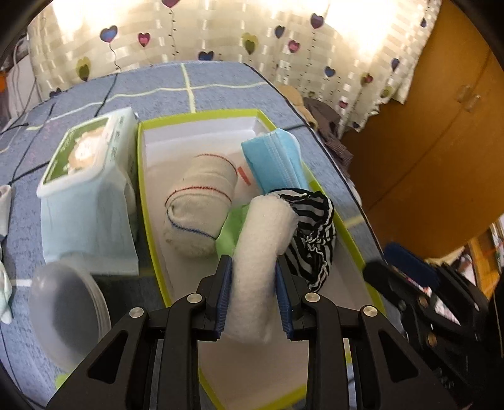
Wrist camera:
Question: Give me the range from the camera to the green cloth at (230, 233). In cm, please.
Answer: Approx. 12.9 centimeters

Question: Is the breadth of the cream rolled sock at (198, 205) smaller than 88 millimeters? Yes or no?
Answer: Yes

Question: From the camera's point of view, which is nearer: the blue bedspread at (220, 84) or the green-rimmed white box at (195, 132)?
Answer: The green-rimmed white box

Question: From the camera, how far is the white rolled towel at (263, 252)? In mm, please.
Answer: Approx. 112 millimeters

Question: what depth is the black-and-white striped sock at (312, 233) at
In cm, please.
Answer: Approx. 14.1 centimeters

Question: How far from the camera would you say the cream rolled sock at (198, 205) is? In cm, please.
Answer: Approx. 12.4 centimeters

